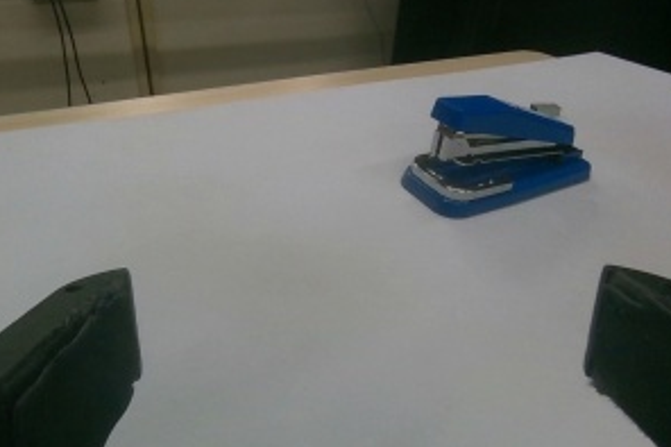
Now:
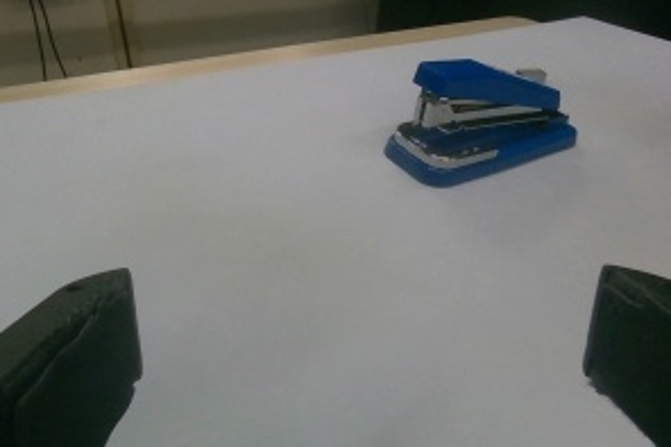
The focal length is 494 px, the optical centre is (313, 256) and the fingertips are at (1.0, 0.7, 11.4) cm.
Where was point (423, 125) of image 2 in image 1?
[439, 157]
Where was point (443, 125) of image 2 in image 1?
[458, 158]
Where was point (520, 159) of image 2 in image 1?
[535, 192]
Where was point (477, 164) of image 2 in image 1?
[493, 196]
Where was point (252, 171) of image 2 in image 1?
[270, 198]
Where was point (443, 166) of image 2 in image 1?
[458, 198]
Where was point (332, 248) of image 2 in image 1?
[348, 275]
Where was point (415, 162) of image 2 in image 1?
[432, 193]
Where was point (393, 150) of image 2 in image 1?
[409, 181]
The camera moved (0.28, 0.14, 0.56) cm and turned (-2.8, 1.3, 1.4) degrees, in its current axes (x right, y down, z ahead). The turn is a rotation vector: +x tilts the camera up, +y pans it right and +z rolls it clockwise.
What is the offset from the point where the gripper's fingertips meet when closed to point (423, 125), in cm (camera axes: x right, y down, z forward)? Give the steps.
Same point in image 1: (439, 157)
Lens distortion: small
Without the rotation = (439, 157) rotated by (2.8, -1.3, -1.4) degrees = (426, 129)
Shift in y = 129 - 125 = 4 px, too small to triangulate
Depth: about 28.9 cm
Right of the camera = (x - centre x) * depth / focal length = (423 - 313) * 28.9 / 494 = 6.4 cm
Down from the camera = (y - centre y) * depth / focal length = (125 - 256) * 28.9 / 494 = -7.7 cm
Offset = (right, down, depth) - fingertips = (6.4, -7.7, 28.9) - (1.0, 0.7, 11.4) = (5.4, -8.4, 17.5) cm
Between the fingers? no
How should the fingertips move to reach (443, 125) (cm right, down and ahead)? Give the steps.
Same point in image 1: (458, 158)
Lens distortion: small
Without the rotation = (458, 158) rotated by (2.8, -1.3, -1.4) degrees = (445, 130)
Shift in y = 130 - 125 = 5 px, too small to triangulate
Depth: about 29.1 cm
Right of the camera = (x - centre x) * depth / focal length = (443 - 313) * 29.1 / 494 = 7.7 cm
Down from the camera = (y - centre y) * depth / focal length = (125 - 256) * 29.1 / 494 = -7.7 cm
Offset = (right, down, depth) - fingertips = (7.7, -7.7, 29.1) - (1.0, 0.7, 11.4) = (6.7, -8.4, 17.7) cm
Between the fingers? no
